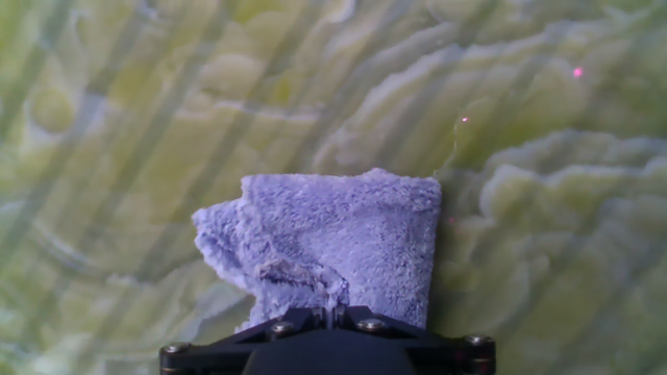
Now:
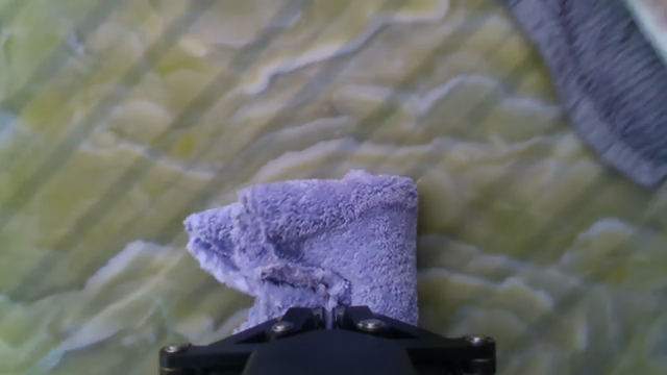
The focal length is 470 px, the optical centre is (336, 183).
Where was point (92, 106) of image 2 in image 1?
[179, 70]
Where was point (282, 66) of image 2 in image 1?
out of view
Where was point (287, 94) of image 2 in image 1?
[377, 13]
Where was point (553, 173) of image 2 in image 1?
out of view
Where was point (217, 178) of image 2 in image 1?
[320, 119]
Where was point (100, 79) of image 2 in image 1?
[181, 40]
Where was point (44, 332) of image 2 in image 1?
[177, 309]
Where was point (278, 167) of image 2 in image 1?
[381, 93]
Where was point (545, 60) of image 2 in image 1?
out of view
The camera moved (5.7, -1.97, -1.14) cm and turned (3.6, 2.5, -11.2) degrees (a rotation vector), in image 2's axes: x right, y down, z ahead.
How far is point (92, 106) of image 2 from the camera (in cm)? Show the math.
Match in image 1: (179, 70)
Lens distortion: small
Without the rotation = (179, 70) rotated by (-3.6, -2.5, 11.2) degrees = (181, 69)
Disparity in x = 181 - 92 = 89 px
Pixels from centre = 181 - 336 = -155 px
Depth = (focal length * move right - pixels from centre * move ahead) / disparity = (470 * 5.7 - (-155) * (-1.14)) / 89 = (2679 - 176.7) / 89 = 2502.3 / 89 = 28.1 cm
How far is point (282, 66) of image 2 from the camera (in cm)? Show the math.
Match in image 1: out of view, so can't triangulate
Estimated depth ≈ 27.8 cm
